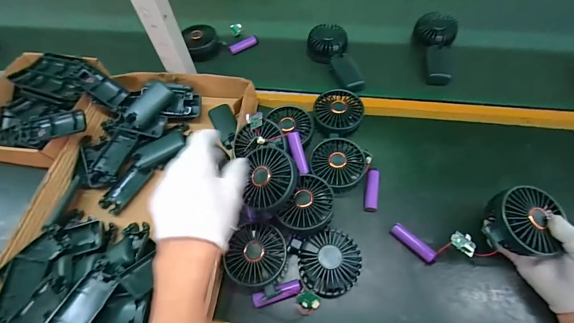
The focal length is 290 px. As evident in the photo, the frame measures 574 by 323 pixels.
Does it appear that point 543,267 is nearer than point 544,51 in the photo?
Yes

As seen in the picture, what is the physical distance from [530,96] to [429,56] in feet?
1.112

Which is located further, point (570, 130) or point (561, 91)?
point (561, 91)

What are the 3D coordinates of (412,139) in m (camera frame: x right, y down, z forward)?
(0.221, -0.038, 0.513)

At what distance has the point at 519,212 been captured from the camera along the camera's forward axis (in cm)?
36.8

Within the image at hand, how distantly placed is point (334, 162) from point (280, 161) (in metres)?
0.110

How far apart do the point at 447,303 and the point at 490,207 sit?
0.469 feet

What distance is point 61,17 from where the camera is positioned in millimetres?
1063

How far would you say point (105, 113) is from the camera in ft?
1.831

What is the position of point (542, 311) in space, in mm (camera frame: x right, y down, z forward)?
(327, 192, 373)

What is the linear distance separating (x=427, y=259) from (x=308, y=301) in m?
0.175

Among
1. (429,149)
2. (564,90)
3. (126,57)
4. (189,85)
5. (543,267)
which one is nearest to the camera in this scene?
(543,267)

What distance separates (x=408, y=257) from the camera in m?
0.425

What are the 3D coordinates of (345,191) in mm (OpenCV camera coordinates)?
(95, 49, 474)

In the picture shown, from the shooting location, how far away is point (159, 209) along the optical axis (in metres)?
0.277

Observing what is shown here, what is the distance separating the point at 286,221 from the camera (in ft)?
1.297

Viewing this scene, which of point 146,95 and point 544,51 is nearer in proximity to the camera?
point 146,95

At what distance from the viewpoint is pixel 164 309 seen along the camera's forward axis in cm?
25.1

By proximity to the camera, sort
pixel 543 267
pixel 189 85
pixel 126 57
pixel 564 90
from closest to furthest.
1. pixel 543 267
2. pixel 189 85
3. pixel 564 90
4. pixel 126 57

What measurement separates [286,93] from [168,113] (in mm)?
231

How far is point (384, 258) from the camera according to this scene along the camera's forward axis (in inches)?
17.00

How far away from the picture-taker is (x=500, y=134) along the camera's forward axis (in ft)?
1.694

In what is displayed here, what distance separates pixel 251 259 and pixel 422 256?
0.782 feet
